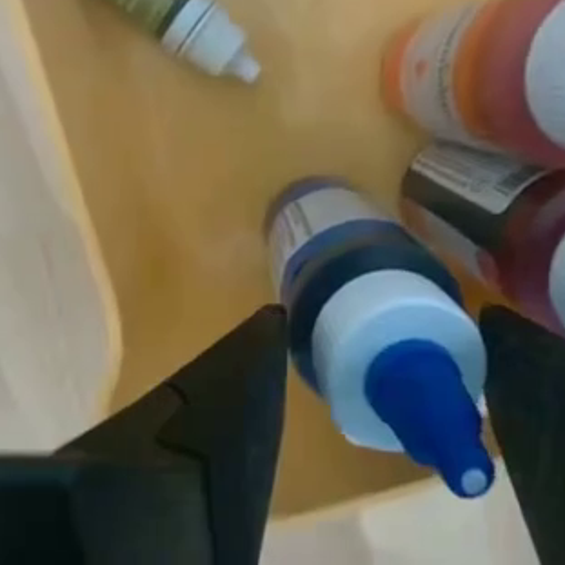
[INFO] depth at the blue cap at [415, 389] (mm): 83
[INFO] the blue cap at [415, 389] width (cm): 1.1
